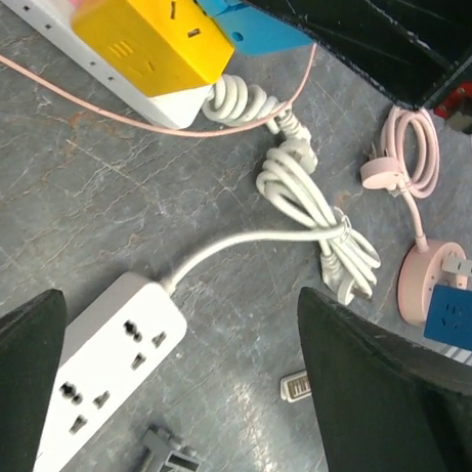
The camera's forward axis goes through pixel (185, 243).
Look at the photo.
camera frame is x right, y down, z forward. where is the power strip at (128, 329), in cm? -3.5, 5.3, 27.1
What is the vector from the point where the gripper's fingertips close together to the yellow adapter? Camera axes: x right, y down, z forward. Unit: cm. -1.2, -10.9, 4.2
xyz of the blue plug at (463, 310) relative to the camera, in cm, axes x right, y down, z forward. 28.1, 6.8, 44.5
